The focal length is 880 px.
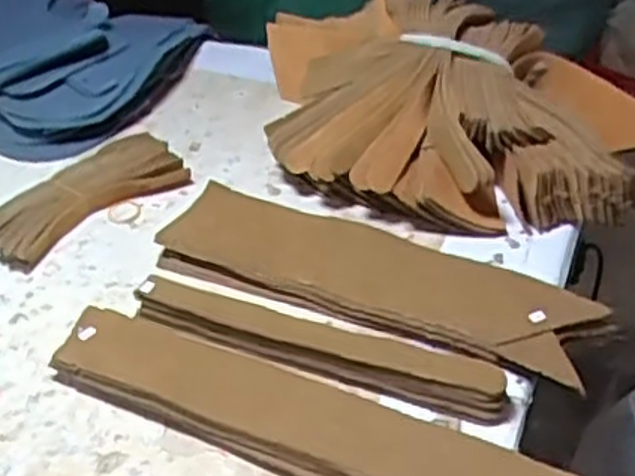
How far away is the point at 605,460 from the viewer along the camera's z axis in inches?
24.53

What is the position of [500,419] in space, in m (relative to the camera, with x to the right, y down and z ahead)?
(0.085, 0.085, 0.414)

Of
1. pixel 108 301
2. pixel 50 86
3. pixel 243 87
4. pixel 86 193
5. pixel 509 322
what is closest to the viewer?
pixel 509 322

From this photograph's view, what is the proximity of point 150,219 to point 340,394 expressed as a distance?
200 mm

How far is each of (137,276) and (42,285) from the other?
0.054m

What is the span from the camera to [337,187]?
0.538m

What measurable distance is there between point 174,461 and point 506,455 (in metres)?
0.149

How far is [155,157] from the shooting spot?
0.567 metres

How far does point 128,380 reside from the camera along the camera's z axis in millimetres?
414

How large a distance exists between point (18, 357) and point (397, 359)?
19.9 cm

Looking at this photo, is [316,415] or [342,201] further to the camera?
[342,201]

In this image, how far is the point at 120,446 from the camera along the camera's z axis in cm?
41.1

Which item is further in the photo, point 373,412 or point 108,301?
point 108,301

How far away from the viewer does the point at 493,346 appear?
0.431 m

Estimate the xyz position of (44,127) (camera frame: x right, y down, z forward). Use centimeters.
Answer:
(-18.7, -7.5, 59.4)

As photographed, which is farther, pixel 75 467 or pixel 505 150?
pixel 505 150

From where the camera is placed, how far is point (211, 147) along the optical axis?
609mm

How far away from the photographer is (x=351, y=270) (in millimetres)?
470

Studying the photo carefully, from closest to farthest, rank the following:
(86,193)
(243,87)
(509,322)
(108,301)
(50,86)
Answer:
1. (509,322)
2. (108,301)
3. (86,193)
4. (50,86)
5. (243,87)

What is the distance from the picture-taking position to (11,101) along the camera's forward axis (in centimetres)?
60.8

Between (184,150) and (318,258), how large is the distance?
0.541 feet

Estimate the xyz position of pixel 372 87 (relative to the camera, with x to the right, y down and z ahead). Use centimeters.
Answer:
(3.3, -9.1, 53.1)

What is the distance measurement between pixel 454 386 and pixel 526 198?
0.469ft
